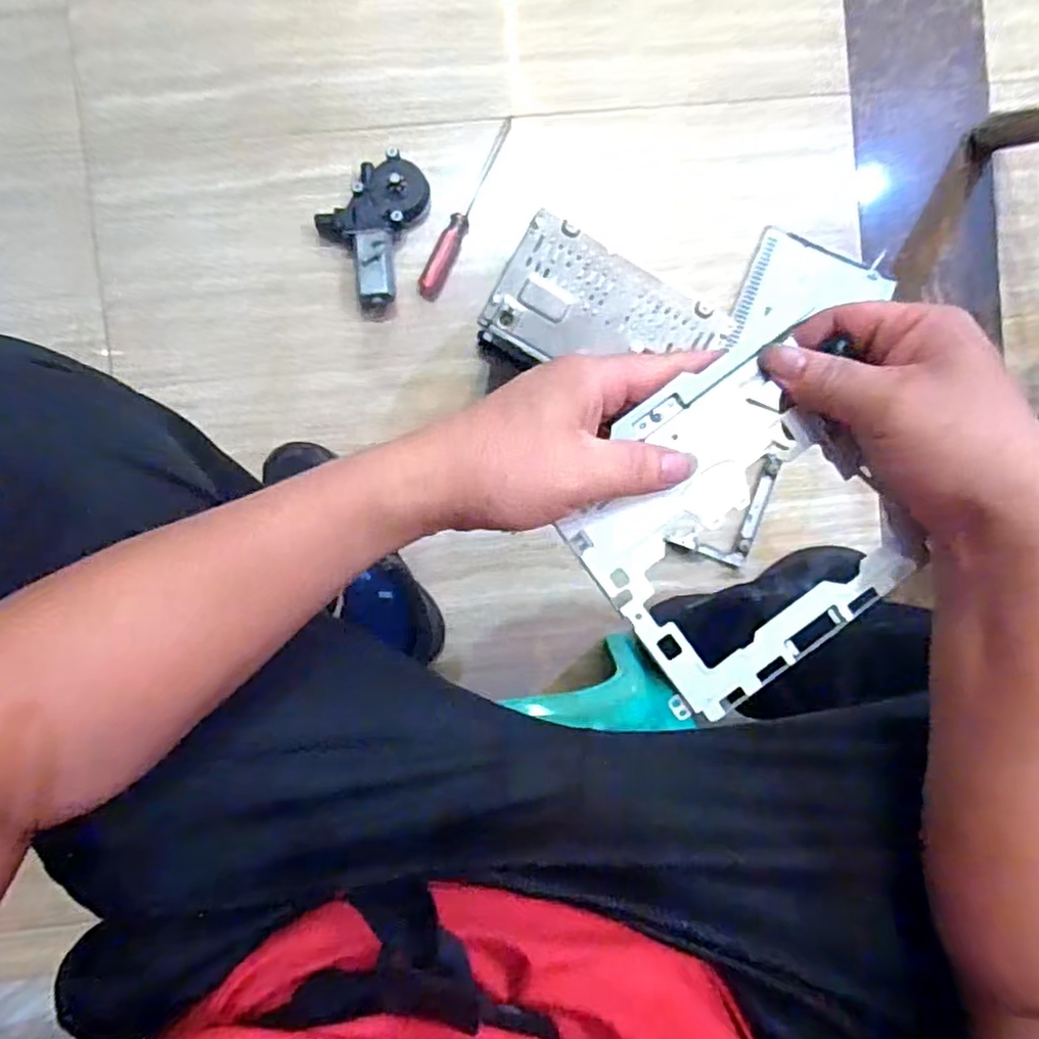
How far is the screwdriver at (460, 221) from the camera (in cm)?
71.3
